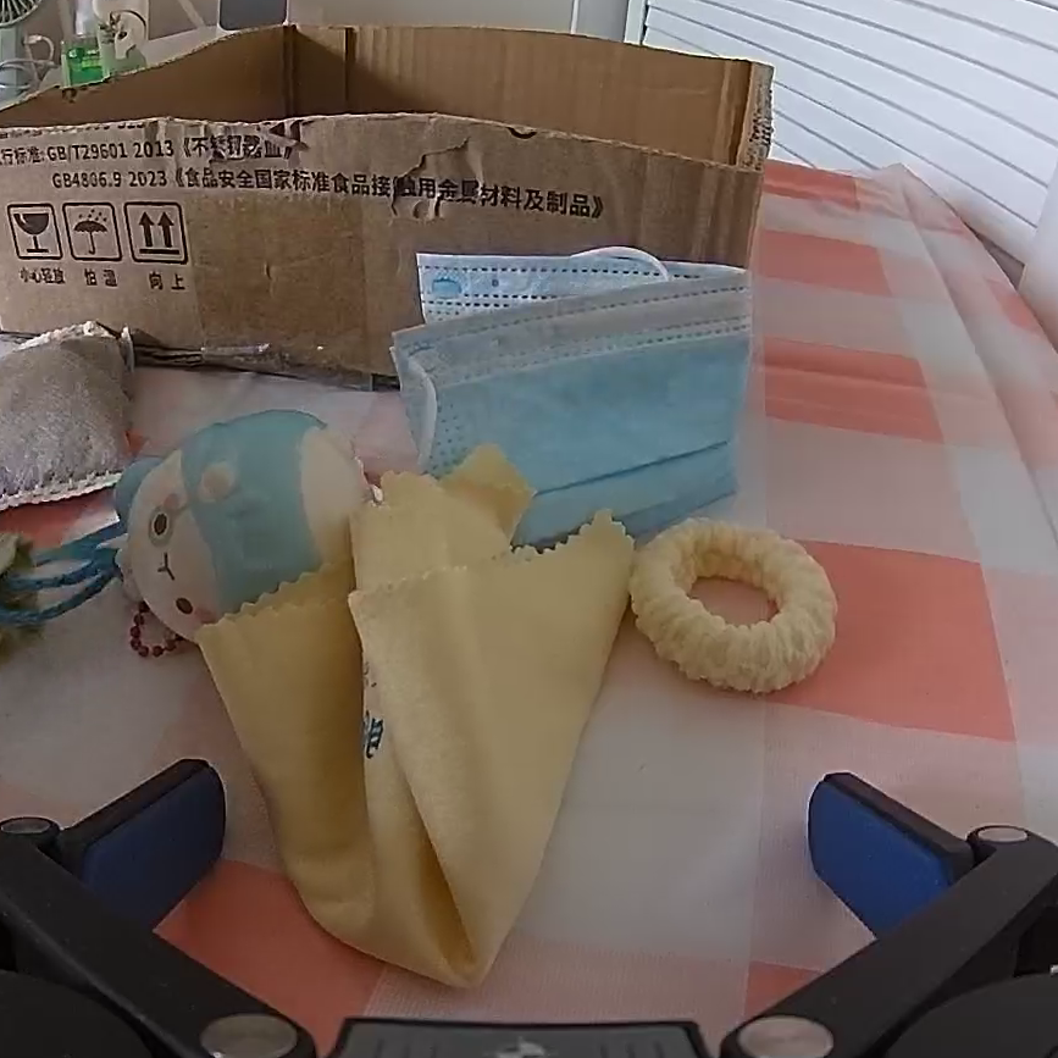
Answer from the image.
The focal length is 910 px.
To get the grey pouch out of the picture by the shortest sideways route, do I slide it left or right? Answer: left
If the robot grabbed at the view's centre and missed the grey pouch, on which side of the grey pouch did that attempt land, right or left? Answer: right
